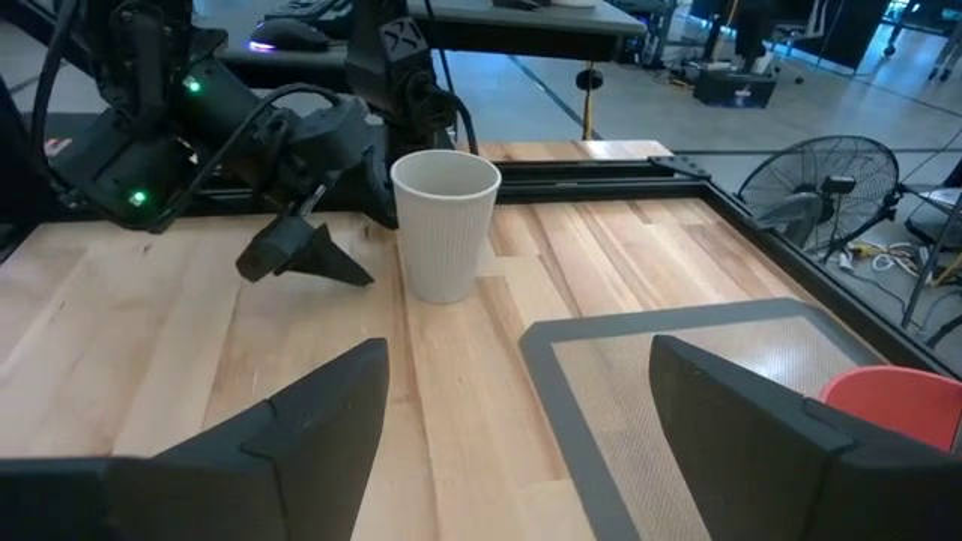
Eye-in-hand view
Prompt: Report the distance the white ribbed cup lies ahead of the fingertips along the gripper's heading. In millimeters, please.
Response: 253 millimetres

Prompt: The red bowl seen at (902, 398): offset from the fingertips, in the hand frame in millimeters?
Response: Right by 245 millimetres; down by 117 millimetres; forward by 150 millimetres

Prompt: Is the white ribbed cup on the gripper's line, within 21 millimetres? True or false?
Response: False

